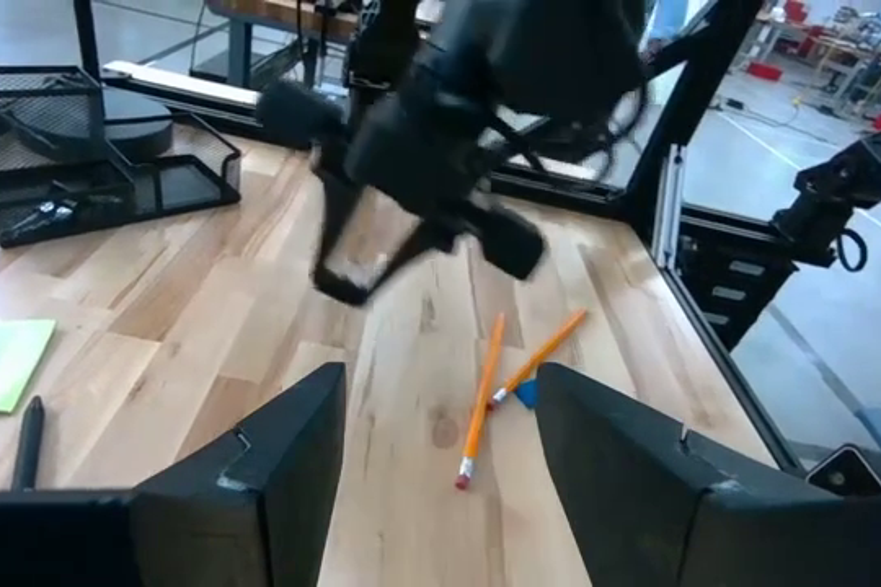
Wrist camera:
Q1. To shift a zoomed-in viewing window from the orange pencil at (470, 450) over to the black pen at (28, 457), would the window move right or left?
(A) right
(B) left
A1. (B)

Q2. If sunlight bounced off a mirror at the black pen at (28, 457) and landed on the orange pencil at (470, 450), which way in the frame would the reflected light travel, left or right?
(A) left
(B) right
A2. (B)

